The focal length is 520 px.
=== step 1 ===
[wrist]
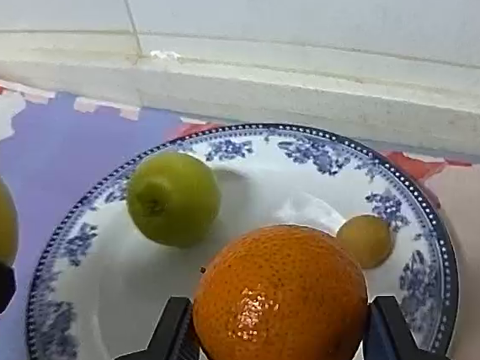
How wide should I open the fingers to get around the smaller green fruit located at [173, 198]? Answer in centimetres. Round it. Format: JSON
{"result_cm": 5}

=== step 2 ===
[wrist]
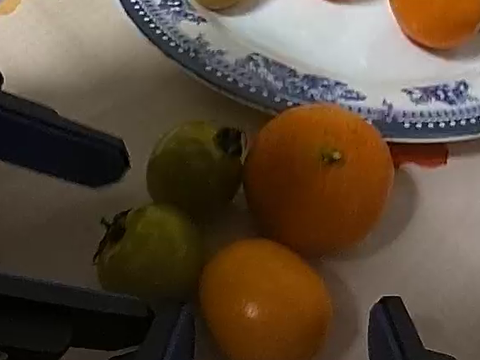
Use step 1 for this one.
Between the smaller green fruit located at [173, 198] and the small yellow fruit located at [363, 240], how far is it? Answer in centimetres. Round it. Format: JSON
{"result_cm": 9}

